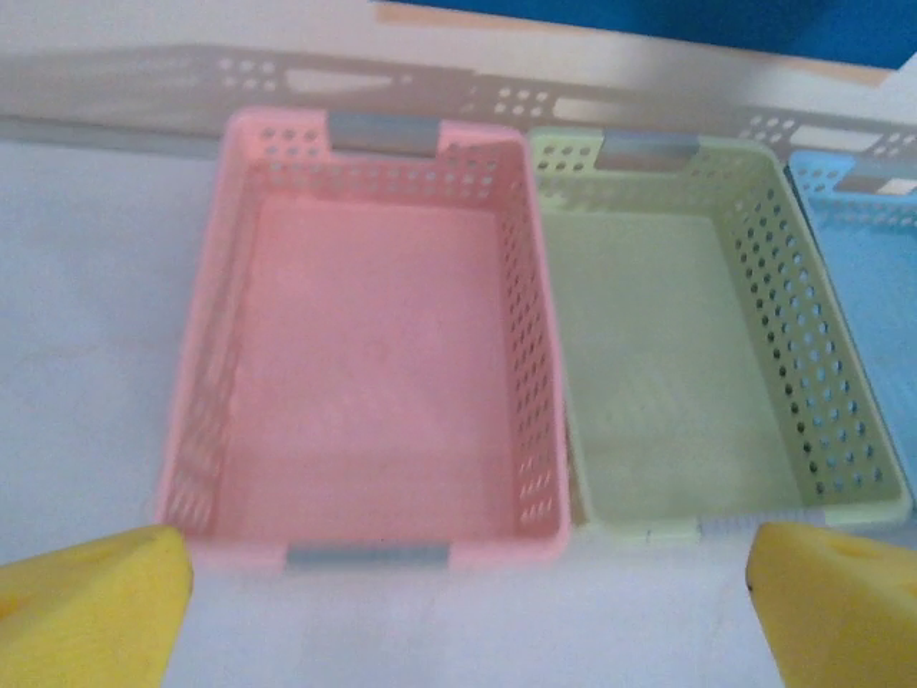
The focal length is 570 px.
Operator: Would a ruler show the pink basket near [367, 414] as wider than 13 centimeters? Reply YES or NO.
Robot: YES
Operator: The pale green basket near [721, 407] from the grey strip near [424, 555], distance (cm)?
Robot: 27.1 centimeters
Operator: what is distance of the grey strip near [424, 555] to the camera
Answer in cm.
Robot: 27.9 centimeters
